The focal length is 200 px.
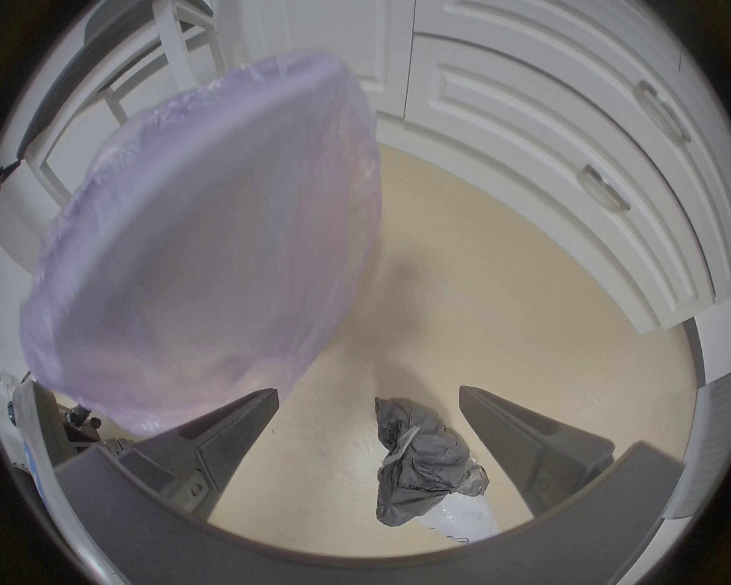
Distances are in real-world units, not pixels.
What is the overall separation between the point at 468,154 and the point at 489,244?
189mm

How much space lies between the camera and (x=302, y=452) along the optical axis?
0.19m

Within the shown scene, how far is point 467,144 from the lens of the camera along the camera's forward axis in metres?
0.29

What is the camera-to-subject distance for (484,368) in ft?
0.75

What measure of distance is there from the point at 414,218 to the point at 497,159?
20.2 centimetres

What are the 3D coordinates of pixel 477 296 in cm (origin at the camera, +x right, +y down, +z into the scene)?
(16.7, 0.4, 26.9)

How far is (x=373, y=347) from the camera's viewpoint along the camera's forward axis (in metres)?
0.25

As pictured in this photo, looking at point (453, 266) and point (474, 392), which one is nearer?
point (474, 392)

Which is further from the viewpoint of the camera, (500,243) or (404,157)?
(404,157)

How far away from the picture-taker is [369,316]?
263 millimetres

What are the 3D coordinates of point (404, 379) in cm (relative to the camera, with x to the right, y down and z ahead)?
(4.9, 10.6, 22.8)

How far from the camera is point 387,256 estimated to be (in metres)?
0.30

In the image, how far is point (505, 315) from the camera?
256 millimetres

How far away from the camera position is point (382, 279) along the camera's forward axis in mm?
284

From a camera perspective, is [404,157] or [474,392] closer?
[474,392]

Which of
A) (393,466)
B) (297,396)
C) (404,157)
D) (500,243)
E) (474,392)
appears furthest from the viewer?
(404,157)

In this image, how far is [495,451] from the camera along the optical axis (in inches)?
2.24

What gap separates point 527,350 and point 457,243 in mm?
199

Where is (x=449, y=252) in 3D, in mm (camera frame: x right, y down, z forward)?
(135, -65, 299)

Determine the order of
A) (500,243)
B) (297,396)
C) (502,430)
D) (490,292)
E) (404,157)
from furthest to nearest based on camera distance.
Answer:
(404,157) > (500,243) > (490,292) > (297,396) > (502,430)

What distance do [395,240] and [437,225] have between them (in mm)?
83

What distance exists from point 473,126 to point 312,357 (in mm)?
464

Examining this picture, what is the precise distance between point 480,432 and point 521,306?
0.905ft
